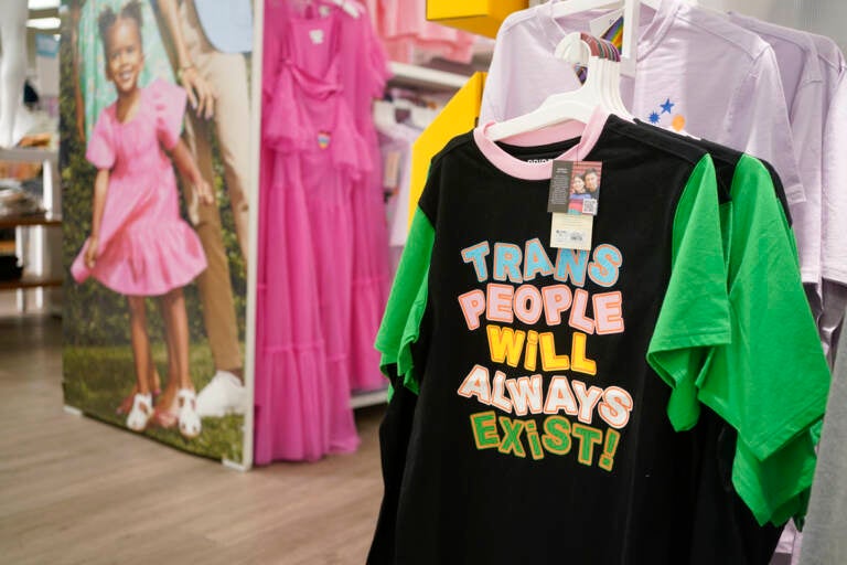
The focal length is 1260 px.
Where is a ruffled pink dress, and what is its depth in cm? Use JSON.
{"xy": [303, 244], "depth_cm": 384.7}
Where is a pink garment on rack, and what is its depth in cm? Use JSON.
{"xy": [365, 200], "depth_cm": 425.2}
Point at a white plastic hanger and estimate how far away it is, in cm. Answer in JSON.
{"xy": [559, 103], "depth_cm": 194.4}
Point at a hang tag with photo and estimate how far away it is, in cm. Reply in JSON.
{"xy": [574, 202], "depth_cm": 189.3}
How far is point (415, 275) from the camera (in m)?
2.089
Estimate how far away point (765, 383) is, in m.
1.735
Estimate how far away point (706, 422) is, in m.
1.831
